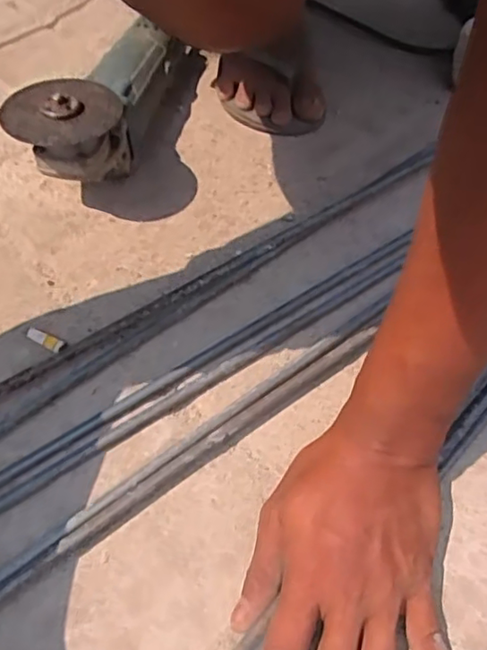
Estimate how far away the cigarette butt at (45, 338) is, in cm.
42.2
